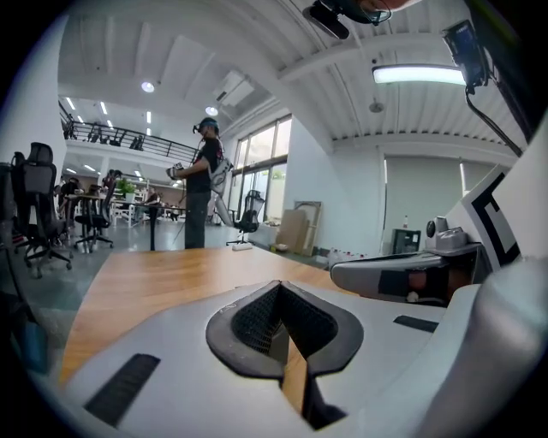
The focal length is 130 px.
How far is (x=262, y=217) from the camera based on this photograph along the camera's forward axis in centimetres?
425.9

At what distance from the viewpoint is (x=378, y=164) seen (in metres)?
2.06

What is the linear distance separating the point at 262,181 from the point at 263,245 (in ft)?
7.76

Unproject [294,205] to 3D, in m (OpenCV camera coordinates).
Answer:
(0.444, -0.299, 3.185)

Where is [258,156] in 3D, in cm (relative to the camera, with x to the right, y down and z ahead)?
(-69.9, -238.5, 468.8)

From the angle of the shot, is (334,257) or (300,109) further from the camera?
(334,257)

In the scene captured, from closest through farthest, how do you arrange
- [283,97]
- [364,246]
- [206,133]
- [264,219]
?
[206,133] → [283,97] → [364,246] → [264,219]

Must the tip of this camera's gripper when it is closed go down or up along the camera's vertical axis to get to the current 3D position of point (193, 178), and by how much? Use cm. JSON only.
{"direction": "up", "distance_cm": 43.8}

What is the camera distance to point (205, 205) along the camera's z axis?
120.1cm

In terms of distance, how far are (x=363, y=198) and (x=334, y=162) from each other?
3.399ft

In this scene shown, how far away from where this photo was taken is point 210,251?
32.37 inches

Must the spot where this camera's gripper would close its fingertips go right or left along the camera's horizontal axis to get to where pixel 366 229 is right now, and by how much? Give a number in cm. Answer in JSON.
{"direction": "right", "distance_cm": 169.5}

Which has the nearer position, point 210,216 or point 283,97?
point 283,97

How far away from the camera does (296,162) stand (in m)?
3.23

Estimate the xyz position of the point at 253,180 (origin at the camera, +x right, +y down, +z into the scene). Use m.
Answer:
(-0.873, -1.387, 4.713)

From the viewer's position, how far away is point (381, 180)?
79.90 inches

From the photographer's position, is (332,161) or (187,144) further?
(187,144)

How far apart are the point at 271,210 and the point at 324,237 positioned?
2005 millimetres

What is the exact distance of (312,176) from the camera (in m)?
2.94

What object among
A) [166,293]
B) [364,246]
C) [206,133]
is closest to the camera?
[166,293]

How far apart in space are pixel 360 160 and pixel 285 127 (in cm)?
288.8

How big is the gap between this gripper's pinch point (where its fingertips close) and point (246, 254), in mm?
829

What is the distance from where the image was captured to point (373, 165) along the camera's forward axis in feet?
6.95

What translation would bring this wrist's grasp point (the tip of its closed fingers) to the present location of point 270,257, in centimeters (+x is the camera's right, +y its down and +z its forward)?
(-5.1, 22.7, 76.5)

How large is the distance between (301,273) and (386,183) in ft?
8.69

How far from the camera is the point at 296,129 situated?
10.782 ft

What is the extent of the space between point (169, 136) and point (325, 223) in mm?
6807
